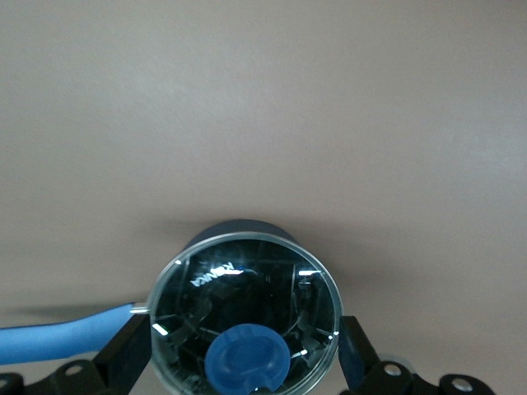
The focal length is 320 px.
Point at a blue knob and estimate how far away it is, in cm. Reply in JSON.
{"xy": [248, 362], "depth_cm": 23.6}
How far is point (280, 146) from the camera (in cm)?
34.7
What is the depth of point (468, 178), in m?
0.37
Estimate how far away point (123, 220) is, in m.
0.34
